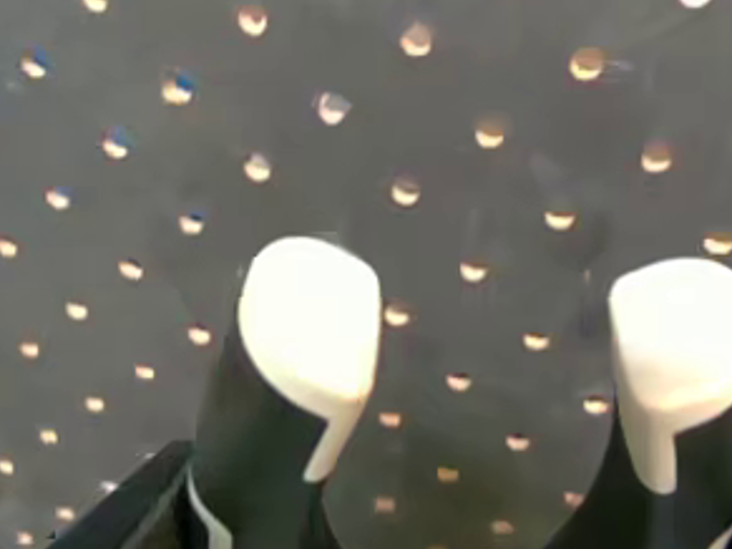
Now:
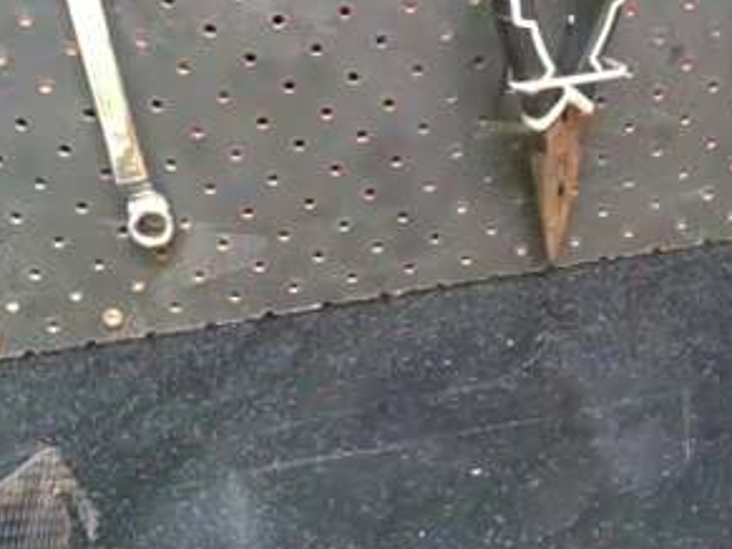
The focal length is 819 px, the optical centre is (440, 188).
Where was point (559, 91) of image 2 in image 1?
out of view
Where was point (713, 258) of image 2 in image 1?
out of view
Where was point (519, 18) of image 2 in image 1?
out of view
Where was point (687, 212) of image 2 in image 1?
out of view
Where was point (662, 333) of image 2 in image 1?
out of view
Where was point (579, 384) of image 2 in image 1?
out of view
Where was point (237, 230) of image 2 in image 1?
out of view
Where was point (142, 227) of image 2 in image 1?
out of view
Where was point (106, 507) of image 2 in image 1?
out of view
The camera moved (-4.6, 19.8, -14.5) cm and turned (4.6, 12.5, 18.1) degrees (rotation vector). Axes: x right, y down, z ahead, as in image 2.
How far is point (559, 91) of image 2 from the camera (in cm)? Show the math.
In image 1: out of view, so can't triangulate
Depth: about 31.0 cm
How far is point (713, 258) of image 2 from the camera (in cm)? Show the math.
In image 1: out of view, so can't triangulate
Depth: about 38.0 cm
